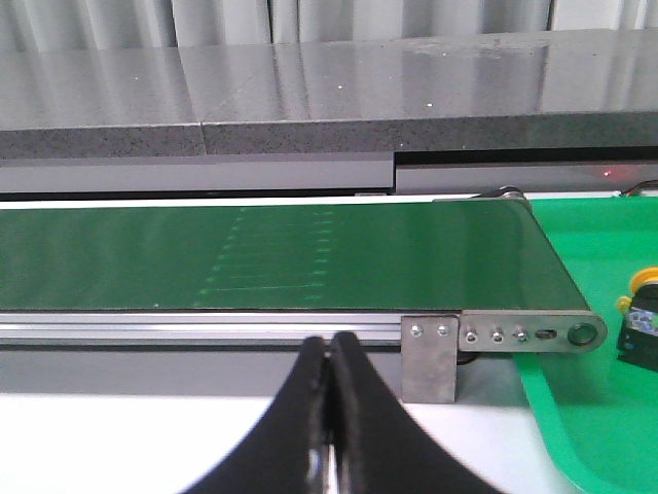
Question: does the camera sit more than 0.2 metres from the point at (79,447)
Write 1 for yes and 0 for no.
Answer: 1

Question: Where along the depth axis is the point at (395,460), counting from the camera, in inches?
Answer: 2.6 inches

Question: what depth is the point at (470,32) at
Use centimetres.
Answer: 115.4 centimetres

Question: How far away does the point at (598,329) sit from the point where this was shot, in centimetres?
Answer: 29.0 centimetres

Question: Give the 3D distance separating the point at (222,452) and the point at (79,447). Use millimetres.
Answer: 90 millimetres

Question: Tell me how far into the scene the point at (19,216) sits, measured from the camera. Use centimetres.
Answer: 44.9 centimetres

